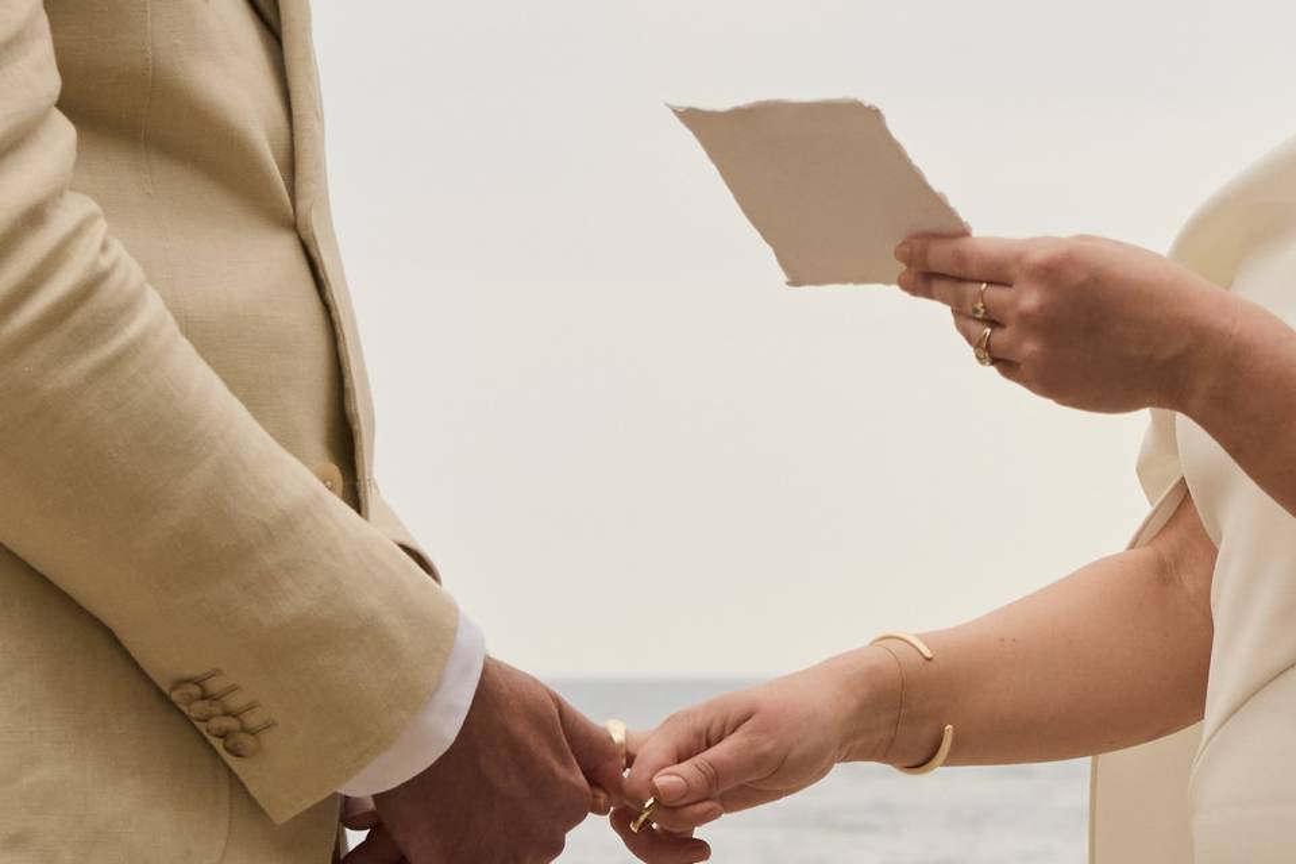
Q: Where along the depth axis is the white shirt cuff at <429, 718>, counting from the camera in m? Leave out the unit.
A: 1.054
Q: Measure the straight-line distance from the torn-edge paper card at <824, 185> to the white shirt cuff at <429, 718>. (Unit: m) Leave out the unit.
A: 0.306
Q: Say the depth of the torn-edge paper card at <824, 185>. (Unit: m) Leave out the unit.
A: 1.178
